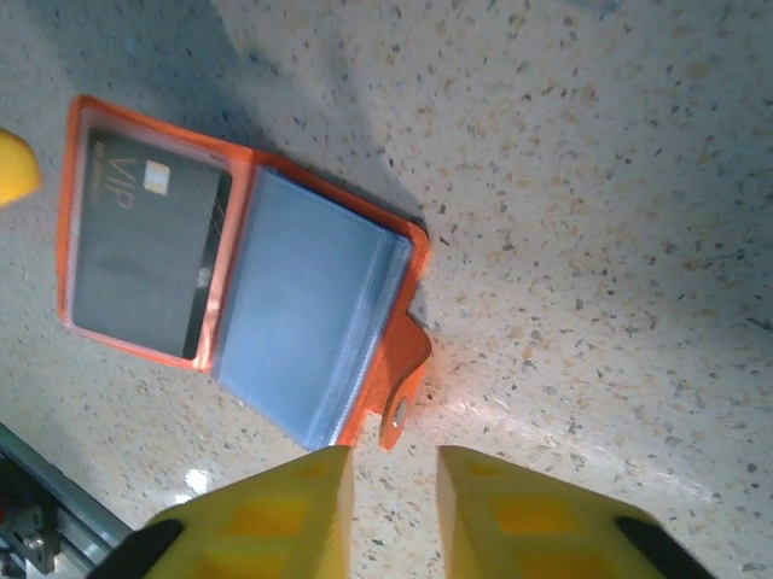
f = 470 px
(1) which is narrower irl: the card holder at (210, 258) or the dark grey credit card? Answer in JSON.
Solution: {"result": "dark grey credit card"}
(2) What 3D move in camera directions (left/right, up/down, forward/back) takes the dark grey credit card at (153, 202) to the position of the card holder at (210, 258)? (in cm) Positive means right and up and forward. Answer in JSON.
Solution: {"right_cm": 2.1, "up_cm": -2.2, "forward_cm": 0.4}
